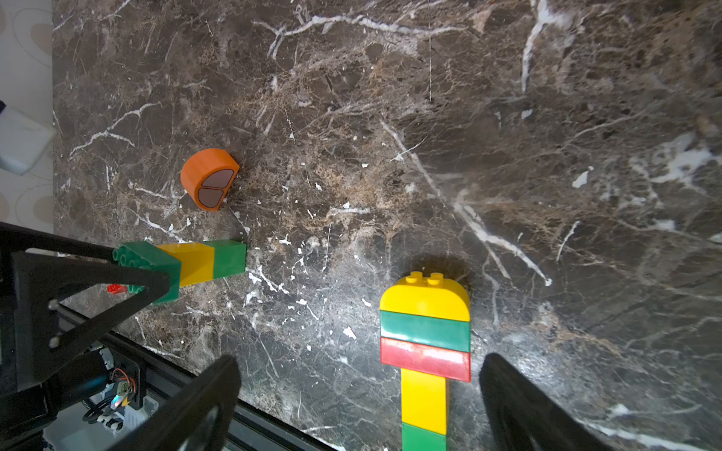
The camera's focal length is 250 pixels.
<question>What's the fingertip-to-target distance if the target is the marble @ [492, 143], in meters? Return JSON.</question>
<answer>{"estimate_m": 0.171}</answer>
